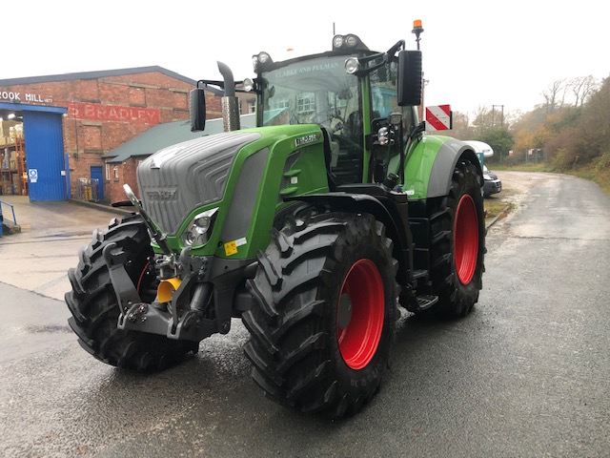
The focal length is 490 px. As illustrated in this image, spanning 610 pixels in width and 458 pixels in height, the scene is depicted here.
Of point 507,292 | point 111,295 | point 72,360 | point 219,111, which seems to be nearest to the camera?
point 111,295

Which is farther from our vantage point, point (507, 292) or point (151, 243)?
point (507, 292)

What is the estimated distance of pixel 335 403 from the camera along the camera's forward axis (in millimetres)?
2889

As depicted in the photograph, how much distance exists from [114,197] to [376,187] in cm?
2149

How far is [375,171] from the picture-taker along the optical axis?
165 inches

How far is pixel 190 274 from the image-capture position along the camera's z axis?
9.68 feet

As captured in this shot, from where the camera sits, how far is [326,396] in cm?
279

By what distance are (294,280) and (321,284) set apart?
159 mm

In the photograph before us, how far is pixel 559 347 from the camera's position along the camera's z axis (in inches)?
165

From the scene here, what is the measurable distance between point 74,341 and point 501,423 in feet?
13.0

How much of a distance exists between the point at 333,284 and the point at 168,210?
3.87ft

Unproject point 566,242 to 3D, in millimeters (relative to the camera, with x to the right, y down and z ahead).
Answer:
(5227, 276, 9758)

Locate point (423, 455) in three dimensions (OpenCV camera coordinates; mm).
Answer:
(653, 1246, 2689)

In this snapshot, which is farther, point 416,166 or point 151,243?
point 416,166

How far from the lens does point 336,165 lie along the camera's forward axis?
13.5 ft

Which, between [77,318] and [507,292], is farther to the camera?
[507,292]

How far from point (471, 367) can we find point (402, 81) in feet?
7.37

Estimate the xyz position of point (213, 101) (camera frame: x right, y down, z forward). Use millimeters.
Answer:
(-4734, -6549, 25141)

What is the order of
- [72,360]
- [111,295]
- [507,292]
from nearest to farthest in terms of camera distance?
[111,295] → [72,360] → [507,292]

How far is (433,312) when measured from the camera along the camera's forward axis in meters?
5.00

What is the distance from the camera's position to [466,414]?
3.09 metres

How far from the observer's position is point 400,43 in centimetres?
387

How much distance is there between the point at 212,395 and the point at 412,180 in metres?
2.54
